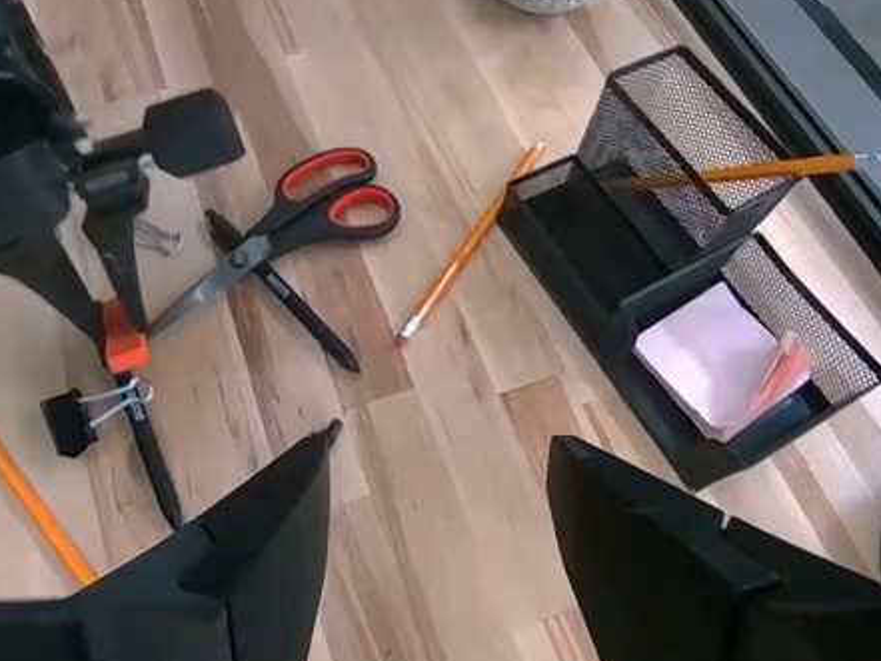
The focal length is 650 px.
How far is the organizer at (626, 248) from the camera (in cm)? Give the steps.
Actual span ≈ 20.9 cm
Edges: (591, 118), (810, 425)
Apparent span = √((810 − 591)² + (425 − 118)²) = 377 px
Depth = focal length × actual span / apparent span = 650 × 20.9 / 377 = 36.0 cm
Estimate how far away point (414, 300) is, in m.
0.393
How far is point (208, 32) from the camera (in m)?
0.476
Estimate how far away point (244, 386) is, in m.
0.364
